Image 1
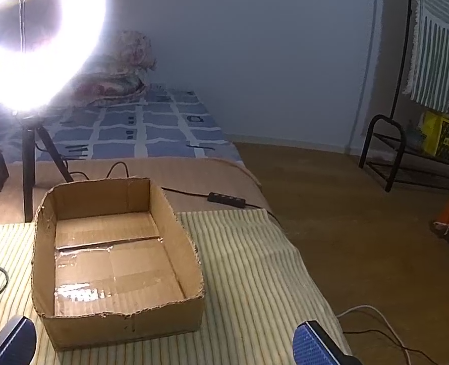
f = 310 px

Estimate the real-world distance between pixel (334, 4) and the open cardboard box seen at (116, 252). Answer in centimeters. 198.1 centimetres or so.
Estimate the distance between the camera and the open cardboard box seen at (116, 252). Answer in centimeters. 40.0 centimetres.
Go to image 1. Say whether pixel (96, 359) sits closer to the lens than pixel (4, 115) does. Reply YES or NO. YES
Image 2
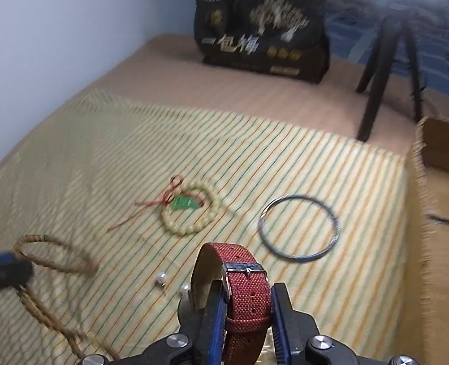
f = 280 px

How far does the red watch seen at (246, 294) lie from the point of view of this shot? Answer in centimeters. The red watch seen at (246, 294) sits about 10.0 centimetres away.
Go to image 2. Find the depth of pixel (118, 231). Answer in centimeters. Estimated at 25.7 centimetres.
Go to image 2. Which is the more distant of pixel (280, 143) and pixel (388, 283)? Pixel (280, 143), by depth.
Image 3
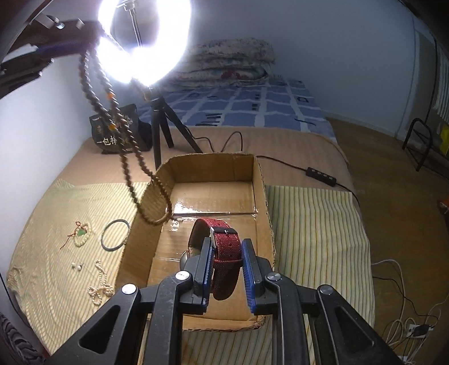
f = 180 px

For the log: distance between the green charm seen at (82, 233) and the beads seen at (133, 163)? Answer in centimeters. ~23.6 centimetres
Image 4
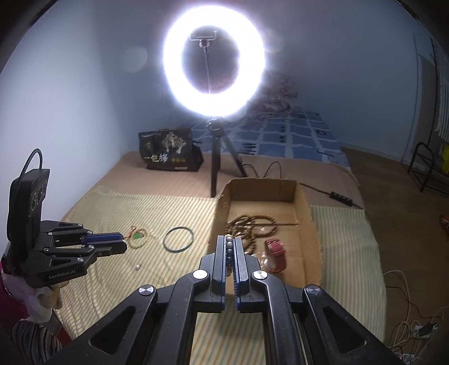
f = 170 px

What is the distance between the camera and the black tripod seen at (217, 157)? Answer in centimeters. About 44.5 centimetres from the camera.
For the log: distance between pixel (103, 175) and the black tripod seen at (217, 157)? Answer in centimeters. It comes to 57.7 centimetres.
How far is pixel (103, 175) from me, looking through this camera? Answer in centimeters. 64.6 centimetres from the camera.
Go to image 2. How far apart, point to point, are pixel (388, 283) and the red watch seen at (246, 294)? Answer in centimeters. It's about 15.1 centimetres.
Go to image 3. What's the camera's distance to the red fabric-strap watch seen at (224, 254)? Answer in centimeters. It's roughly 9.8 centimetres from the lens.
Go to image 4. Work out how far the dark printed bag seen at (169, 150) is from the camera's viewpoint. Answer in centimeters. It's roughly 55.6 centimetres from the lens.
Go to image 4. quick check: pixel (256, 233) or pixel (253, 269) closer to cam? Should be pixel (253, 269).
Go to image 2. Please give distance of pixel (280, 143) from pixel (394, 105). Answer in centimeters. About 21.5 centimetres, straight-line.
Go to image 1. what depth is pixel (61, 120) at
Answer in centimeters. The camera is 98.4 centimetres from pixel (61, 120).
